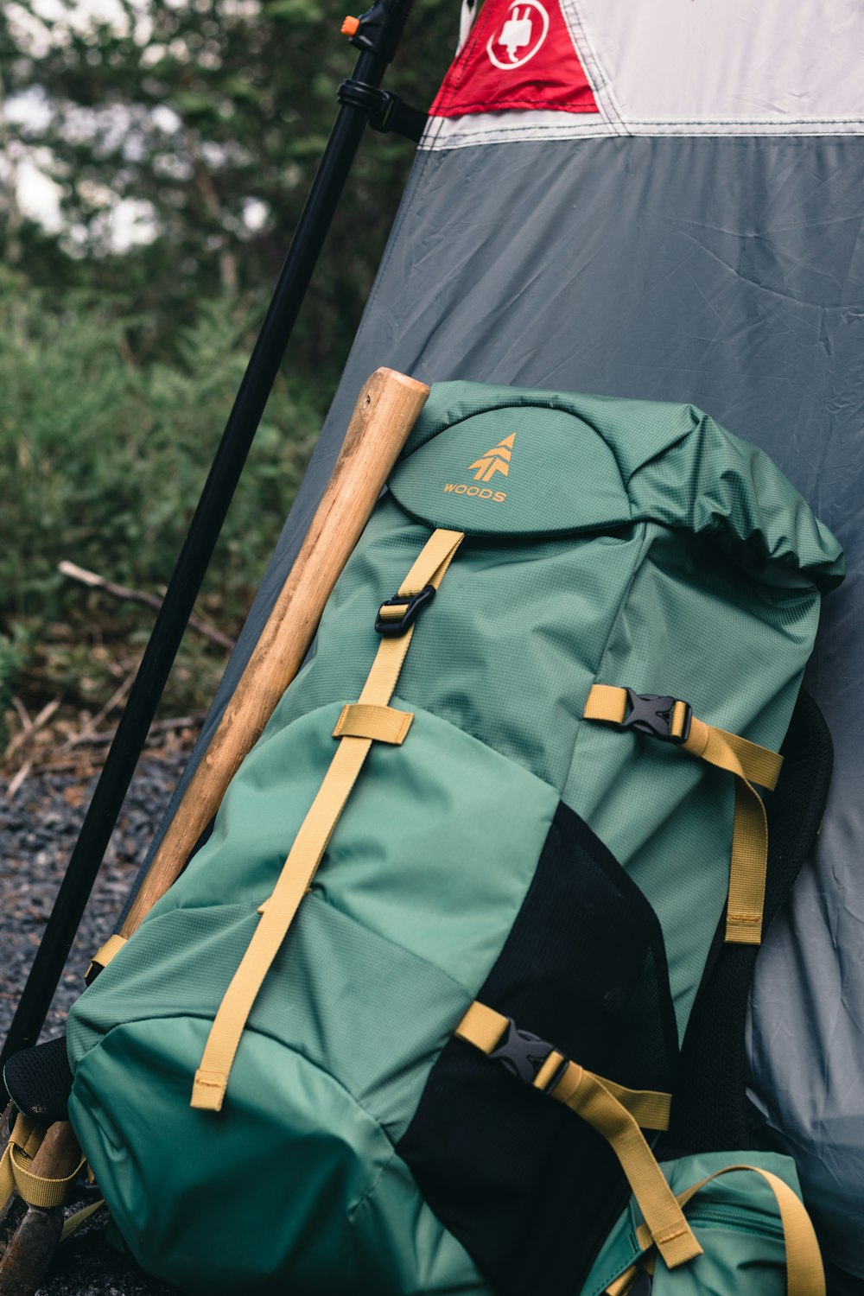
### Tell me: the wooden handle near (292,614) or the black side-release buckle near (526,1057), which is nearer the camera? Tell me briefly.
The black side-release buckle sits closer.

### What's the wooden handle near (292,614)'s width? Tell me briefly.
Somewhere near 3.1 centimeters.

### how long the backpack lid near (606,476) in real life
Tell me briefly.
Looks like 27.9 centimeters.

